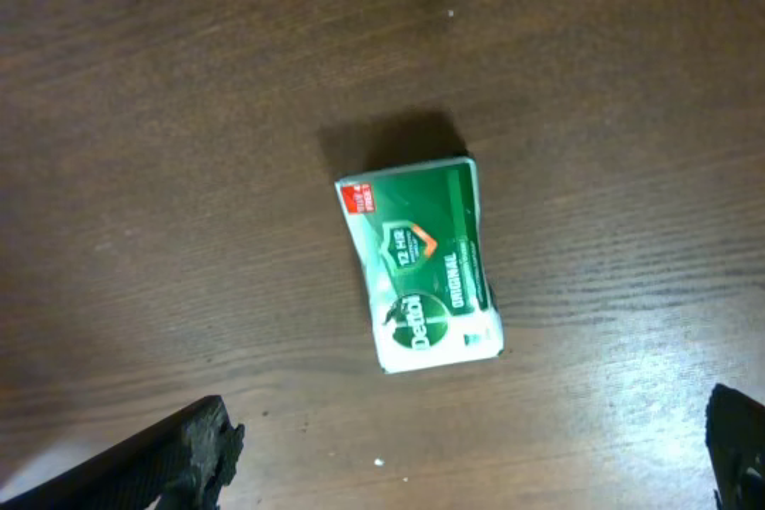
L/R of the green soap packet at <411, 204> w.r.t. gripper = left
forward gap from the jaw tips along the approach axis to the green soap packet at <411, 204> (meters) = 0.098
